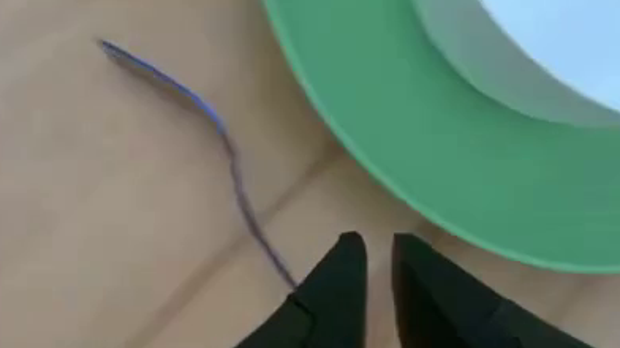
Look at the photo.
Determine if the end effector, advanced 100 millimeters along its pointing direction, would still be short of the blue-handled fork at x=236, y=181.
no
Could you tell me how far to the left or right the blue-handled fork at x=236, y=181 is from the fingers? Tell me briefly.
Maybe 47 millimeters to the left.
